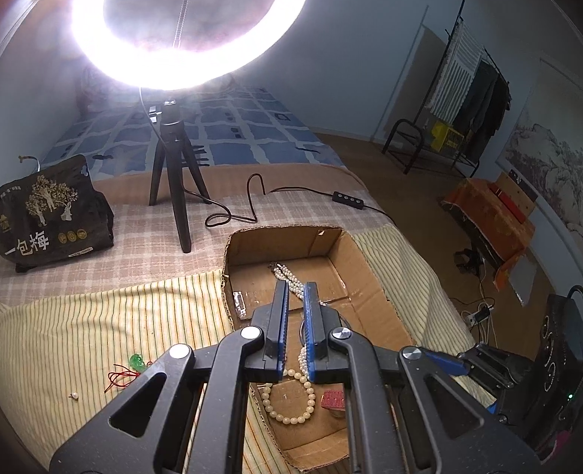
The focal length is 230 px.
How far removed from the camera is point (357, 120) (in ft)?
5.806

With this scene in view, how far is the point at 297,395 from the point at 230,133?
68.0 centimetres

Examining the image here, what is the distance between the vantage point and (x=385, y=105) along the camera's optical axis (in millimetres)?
1701

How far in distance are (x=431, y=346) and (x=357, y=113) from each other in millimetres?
1916

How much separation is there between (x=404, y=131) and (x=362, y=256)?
1999 millimetres

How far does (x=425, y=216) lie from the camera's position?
4.121 ft

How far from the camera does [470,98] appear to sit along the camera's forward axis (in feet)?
4.341

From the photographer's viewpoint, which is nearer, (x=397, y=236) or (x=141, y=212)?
(x=141, y=212)

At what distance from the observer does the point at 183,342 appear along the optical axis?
0.217 metres

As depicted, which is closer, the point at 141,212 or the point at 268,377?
the point at 268,377

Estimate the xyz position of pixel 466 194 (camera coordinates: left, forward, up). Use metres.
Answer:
(-1.209, 1.226, 0.280)

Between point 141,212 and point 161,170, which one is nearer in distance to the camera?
point 161,170

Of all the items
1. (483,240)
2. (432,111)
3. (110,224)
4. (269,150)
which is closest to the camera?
(110,224)

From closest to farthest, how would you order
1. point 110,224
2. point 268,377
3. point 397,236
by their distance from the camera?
point 268,377
point 110,224
point 397,236

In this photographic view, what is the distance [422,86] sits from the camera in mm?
1601

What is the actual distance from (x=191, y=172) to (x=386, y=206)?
1.123m

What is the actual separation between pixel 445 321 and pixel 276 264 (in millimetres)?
312

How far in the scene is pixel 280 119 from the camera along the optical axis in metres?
0.843

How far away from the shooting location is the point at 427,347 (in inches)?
10.96

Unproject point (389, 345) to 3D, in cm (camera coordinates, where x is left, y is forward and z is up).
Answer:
(-11.9, 24.1, -13.5)

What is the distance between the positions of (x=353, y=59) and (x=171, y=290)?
1.857 meters

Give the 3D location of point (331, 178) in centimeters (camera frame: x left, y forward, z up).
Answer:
(-9.9, 54.6, 14.3)

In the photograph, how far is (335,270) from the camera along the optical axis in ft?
1.099
